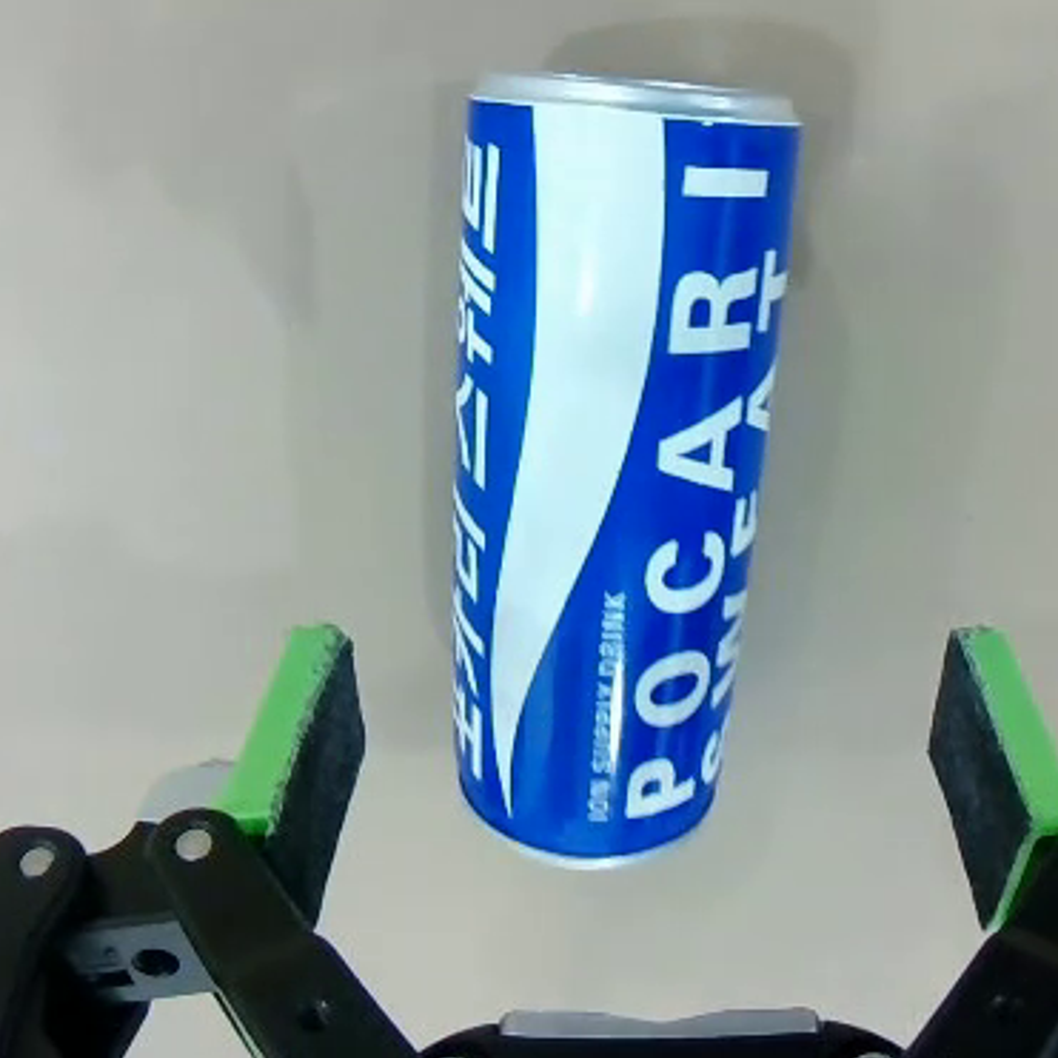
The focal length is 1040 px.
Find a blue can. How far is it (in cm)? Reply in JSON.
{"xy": [620, 201], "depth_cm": 13.8}
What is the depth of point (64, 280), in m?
0.182
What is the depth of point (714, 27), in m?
0.181
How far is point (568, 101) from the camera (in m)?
0.135
